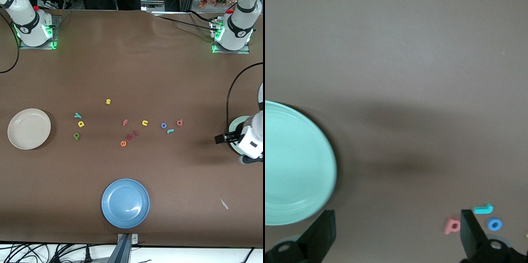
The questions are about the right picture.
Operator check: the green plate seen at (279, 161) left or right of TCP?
Left

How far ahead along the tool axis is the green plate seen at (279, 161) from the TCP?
Roughly 0.167 m

